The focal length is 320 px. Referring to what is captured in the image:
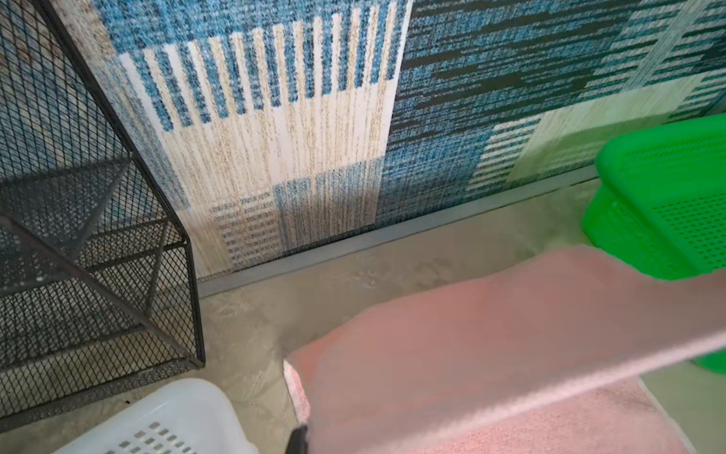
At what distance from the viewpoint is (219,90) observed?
0.23 metres

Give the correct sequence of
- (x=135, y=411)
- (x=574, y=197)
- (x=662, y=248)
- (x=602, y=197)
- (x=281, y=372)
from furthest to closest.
(x=574, y=197) → (x=602, y=197) → (x=662, y=248) → (x=281, y=372) → (x=135, y=411)

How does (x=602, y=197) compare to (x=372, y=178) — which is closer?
(x=372, y=178)

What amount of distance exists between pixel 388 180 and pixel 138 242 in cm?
27.9

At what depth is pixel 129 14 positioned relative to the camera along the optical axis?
6.93 inches

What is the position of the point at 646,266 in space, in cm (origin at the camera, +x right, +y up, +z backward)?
(28.9, -3.9, -38.8)

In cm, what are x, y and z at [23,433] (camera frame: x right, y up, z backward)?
(-32.3, -18.5, -25.6)

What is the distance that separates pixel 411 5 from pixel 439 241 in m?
0.26

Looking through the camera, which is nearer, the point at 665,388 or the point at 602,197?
the point at 665,388

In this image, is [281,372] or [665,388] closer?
[281,372]

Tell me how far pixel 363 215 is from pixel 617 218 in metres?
0.28

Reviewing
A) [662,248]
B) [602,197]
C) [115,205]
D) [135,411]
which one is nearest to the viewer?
[135,411]

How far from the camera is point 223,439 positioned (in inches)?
7.90

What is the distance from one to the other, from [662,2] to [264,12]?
401 millimetres

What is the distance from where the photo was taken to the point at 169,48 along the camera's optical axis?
199 mm

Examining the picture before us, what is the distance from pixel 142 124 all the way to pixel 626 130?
635 millimetres

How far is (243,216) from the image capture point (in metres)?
0.34

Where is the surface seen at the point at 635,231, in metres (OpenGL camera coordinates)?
(0.277, -0.004, -0.386)

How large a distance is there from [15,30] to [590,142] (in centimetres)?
63.7

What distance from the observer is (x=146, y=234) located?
0.27m

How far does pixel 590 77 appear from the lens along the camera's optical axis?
0.42 m

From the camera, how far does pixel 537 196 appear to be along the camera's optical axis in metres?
0.50

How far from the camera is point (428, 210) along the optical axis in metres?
0.48
